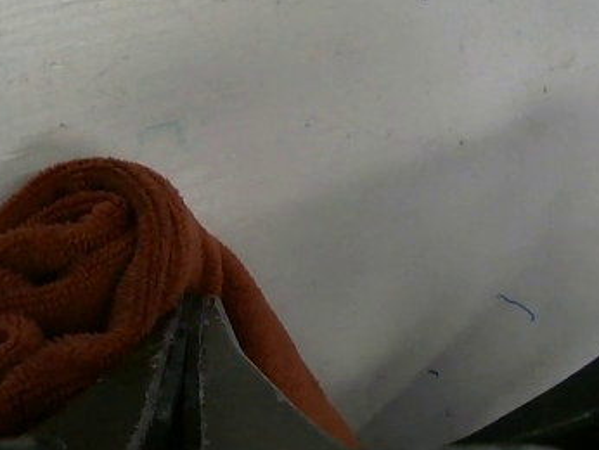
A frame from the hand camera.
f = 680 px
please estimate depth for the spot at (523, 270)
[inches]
9.9 in, roughly.
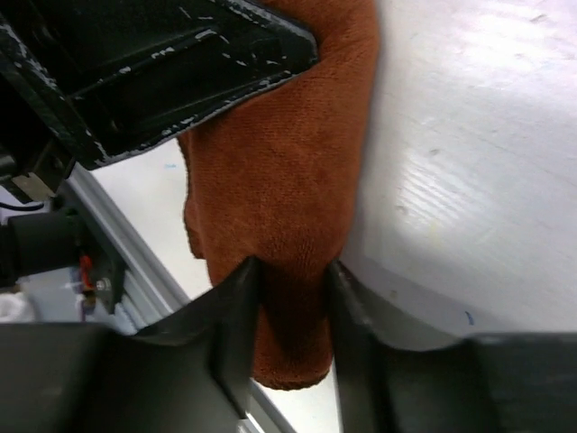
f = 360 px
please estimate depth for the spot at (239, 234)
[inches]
5.3 in, roughly.
